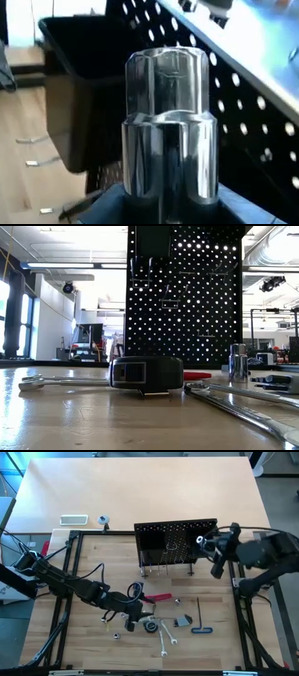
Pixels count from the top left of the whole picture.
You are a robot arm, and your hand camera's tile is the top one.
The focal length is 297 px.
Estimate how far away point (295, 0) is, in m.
3.190
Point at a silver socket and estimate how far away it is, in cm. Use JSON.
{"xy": [169, 134], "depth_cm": 7.8}
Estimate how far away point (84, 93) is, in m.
0.227
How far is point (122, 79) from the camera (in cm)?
23.5
